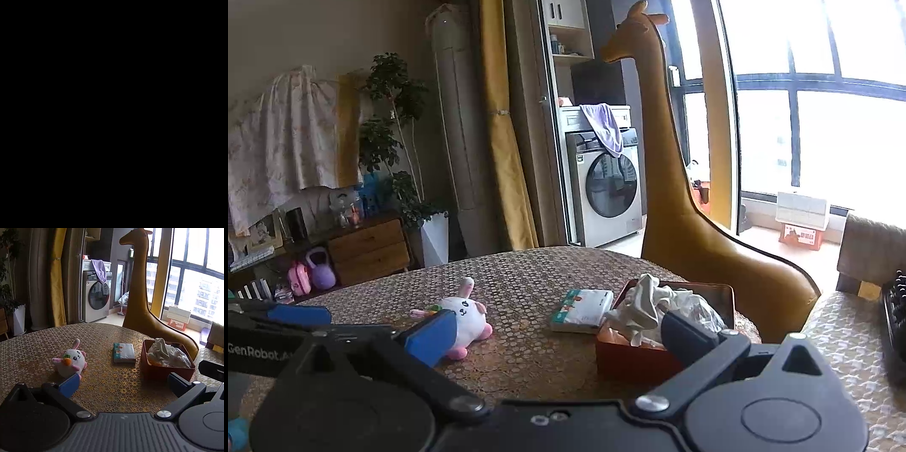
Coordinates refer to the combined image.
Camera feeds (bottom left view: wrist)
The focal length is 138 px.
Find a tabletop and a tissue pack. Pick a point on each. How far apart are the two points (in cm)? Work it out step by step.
Tabletop: pixel (24, 351), depth ≈ 49.6 cm
Tissue pack: pixel (124, 353), depth ≈ 54.0 cm
Gap in the image plane ≈ 44.8 cm
Depth gap = 54.0 - 49.6 = 4.4 cm
Distance = √(gap in the image plane² + depth gap²) = √(44.8² + 4.4²) = 45.0 cm
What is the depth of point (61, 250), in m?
1.303
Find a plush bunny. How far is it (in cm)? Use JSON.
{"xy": [71, 360], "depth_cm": 37.5}
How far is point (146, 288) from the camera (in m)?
0.971
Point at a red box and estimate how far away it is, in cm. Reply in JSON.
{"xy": [152, 371], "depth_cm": 42.6}
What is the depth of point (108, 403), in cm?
34.9
